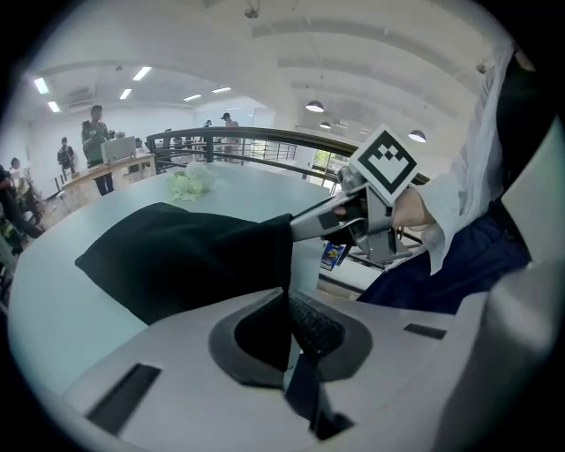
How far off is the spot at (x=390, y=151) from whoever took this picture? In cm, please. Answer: ~11.0 cm
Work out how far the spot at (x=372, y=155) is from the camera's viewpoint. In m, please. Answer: ~0.117 m
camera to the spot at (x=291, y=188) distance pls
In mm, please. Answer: ~585 mm
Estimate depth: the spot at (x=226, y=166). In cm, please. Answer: ~76.6 cm
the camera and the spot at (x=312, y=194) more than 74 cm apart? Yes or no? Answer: no
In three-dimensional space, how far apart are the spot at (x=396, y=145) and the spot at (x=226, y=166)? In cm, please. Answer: ~86.6 cm
